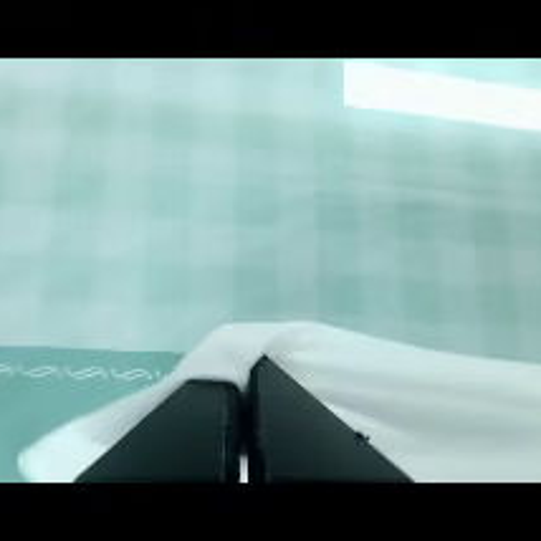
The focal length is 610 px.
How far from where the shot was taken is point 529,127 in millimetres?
652

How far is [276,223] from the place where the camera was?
557 mm

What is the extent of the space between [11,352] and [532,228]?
49.7cm

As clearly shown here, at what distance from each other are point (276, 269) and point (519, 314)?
23.5 cm

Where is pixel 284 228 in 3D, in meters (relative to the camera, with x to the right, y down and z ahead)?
(0.013, -0.038, 0.556)

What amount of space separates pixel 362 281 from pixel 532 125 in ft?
0.893

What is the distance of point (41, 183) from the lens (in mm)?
519

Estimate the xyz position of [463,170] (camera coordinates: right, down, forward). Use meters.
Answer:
(0.195, -0.101, 0.621)

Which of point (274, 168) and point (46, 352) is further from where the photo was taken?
point (274, 168)

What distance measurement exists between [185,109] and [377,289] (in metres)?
0.245

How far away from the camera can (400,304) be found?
55.4 cm

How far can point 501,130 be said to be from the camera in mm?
650

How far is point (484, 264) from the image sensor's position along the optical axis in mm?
588

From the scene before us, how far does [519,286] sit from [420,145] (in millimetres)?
170

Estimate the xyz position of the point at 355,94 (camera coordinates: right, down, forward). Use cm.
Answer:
(8.5, -17.8, 61.9)

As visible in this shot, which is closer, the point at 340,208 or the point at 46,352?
the point at 46,352

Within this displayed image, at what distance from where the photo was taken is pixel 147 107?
565 mm

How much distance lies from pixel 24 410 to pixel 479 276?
418 millimetres

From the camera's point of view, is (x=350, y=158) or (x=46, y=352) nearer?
(x=46, y=352)

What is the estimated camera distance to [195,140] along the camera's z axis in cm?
56.8

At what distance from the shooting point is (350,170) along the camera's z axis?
0.595m
